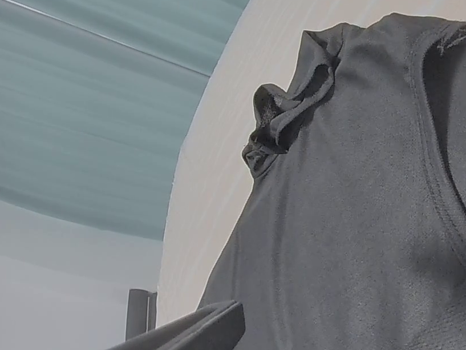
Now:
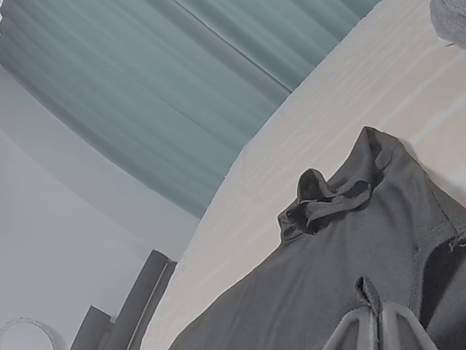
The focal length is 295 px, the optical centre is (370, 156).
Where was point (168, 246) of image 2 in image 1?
[143, 280]
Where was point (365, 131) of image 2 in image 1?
[306, 34]
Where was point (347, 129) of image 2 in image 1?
[284, 56]
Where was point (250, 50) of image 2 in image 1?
[157, 47]
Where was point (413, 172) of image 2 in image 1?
[371, 28]
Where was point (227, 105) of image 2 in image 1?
[150, 113]
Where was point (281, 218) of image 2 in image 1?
[247, 151]
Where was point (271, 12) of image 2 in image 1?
[167, 1]
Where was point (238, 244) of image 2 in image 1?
[210, 222]
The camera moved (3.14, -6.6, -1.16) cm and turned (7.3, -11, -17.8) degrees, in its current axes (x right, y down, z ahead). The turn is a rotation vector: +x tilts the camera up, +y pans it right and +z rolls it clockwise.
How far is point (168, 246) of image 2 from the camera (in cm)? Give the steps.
Same point in image 1: (143, 280)
Lens distortion: too large to triangulate
Depth ≈ 211.3 cm
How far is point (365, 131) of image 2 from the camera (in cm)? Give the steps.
Same point in image 1: (306, 34)
Lens distortion: too large to triangulate
Depth ≈ 31.1 cm
